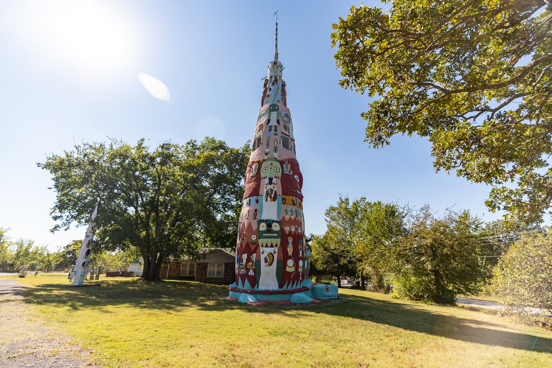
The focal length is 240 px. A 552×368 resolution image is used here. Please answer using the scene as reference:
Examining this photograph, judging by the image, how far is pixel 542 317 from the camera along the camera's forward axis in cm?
1017

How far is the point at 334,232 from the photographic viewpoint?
110ft

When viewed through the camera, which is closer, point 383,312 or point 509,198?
point 509,198

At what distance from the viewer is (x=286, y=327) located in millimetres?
8250

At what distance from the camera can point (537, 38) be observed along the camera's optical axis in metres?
5.25

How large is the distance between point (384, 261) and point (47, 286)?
25.7m

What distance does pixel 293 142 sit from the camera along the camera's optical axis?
17547 mm

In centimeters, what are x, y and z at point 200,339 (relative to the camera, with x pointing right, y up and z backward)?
(-206, -427, -659)

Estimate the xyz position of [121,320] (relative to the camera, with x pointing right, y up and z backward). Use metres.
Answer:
(-5.42, -4.78, -8.41)

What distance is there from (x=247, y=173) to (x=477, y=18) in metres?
13.6

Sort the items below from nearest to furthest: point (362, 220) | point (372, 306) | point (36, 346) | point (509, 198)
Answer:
point (36, 346) < point (509, 198) < point (372, 306) < point (362, 220)

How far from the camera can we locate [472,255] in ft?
54.2

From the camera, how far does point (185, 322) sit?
848 cm

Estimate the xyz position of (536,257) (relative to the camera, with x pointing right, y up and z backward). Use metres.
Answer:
(11.31, -3.20, -10.42)

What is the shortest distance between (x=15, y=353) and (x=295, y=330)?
22.3ft

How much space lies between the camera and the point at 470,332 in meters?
8.80

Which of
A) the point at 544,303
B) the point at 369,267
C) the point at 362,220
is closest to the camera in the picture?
the point at 544,303

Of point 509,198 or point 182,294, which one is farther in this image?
point 182,294

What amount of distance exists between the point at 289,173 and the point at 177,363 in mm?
12010

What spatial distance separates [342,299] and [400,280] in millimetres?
7560

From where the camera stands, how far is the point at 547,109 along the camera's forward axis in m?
5.80

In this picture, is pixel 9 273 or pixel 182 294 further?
pixel 9 273

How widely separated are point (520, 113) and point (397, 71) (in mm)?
3277
